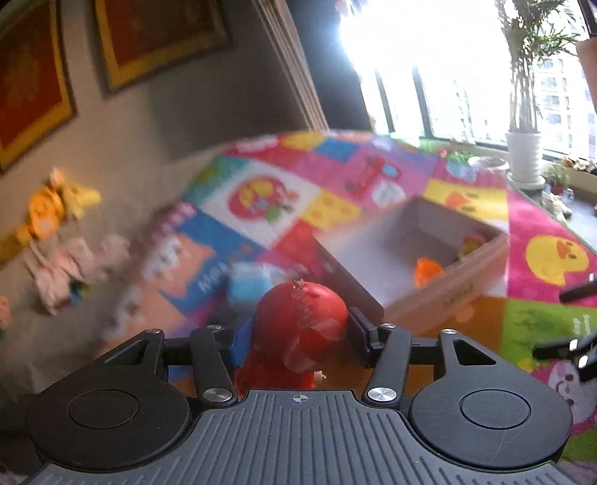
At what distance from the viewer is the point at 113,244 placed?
0.915 meters

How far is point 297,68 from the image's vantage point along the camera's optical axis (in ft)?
3.166

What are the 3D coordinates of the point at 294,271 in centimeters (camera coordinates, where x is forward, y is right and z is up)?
(41.6, -0.8, -3.7)

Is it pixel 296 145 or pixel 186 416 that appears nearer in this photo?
pixel 186 416

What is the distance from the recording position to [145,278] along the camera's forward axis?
43.4cm

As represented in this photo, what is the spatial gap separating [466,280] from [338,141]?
0.540m

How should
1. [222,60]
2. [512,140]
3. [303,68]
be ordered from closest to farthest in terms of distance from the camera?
[303,68]
[222,60]
[512,140]

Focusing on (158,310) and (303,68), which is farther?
(303,68)

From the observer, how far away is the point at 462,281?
0.258m

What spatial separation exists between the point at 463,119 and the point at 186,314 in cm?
289.5

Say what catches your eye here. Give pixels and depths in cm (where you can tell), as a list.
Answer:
- red plush toy [302,320]
- open pink box [443,294]: 25.5 cm
- blue packet [247,280]: 38.8 cm

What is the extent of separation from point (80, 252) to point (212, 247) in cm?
83.2

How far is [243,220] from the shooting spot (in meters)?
0.545

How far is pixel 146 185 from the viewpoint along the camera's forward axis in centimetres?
108.8

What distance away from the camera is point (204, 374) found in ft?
0.225

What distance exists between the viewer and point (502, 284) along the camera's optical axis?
0.933 feet

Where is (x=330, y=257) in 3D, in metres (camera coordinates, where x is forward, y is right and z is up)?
(0.347, 0.038, -0.013)

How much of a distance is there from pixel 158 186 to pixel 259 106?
665 millimetres
